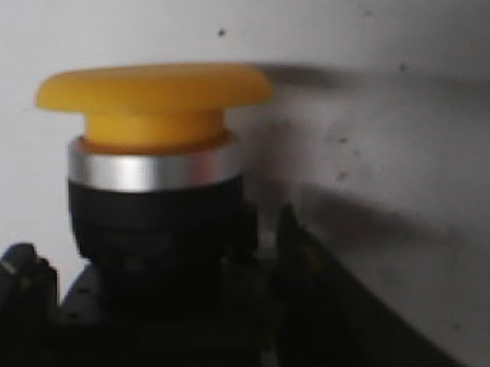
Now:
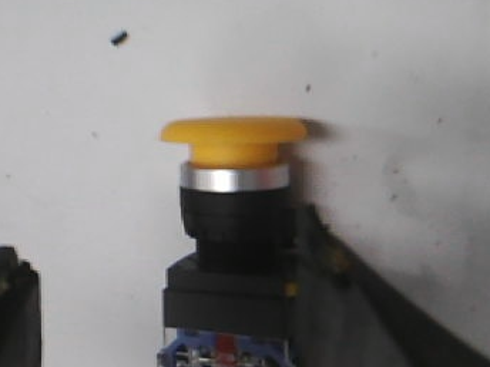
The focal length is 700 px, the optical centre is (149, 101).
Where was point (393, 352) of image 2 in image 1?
on the gripper
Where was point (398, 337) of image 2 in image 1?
on the gripper
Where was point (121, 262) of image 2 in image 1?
hidden
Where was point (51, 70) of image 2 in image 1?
out of view
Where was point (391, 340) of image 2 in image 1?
on the gripper
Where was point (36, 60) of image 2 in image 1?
out of view
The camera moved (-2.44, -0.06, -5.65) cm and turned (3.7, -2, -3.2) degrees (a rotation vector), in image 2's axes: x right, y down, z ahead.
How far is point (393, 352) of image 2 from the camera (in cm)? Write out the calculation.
In image 1: it moves with the camera, so can't triangulate
Depth ≈ 7.9 cm
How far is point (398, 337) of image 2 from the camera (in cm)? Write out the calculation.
In image 1: it moves with the camera, so can't triangulate
Depth ≈ 8.2 cm
